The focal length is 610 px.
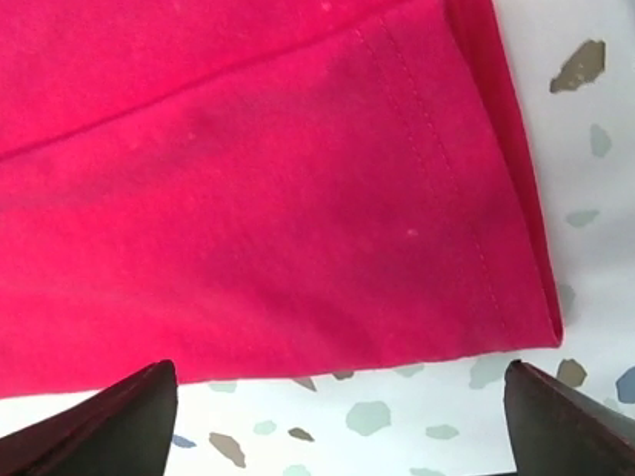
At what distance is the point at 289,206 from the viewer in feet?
0.598

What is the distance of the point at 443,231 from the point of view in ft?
0.554

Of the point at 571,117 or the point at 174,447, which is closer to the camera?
the point at 571,117

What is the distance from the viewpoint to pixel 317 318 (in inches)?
7.79

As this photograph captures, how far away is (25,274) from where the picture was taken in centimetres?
22.6

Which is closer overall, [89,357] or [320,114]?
[320,114]

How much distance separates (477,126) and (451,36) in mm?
23

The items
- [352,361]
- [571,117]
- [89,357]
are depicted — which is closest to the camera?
[571,117]

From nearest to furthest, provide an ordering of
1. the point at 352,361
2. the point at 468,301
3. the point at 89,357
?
1. the point at 468,301
2. the point at 352,361
3. the point at 89,357

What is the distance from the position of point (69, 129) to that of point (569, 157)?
0.148 m

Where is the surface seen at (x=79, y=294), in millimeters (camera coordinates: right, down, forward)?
(-87, 21, 224)

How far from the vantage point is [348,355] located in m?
0.202

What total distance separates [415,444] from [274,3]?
15.3 cm

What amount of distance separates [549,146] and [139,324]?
0.152 m

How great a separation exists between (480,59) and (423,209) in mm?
41

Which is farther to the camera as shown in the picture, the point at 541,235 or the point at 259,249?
the point at 259,249

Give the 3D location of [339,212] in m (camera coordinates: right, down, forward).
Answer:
(0.006, -0.007, 0.179)

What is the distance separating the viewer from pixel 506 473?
20.9cm

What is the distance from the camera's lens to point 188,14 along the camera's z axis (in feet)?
0.551

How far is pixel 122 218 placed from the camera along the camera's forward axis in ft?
0.664

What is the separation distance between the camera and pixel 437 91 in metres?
0.155

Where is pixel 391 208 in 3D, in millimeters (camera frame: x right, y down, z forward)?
(21, -8, 173)

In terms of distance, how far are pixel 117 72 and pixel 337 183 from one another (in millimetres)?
71
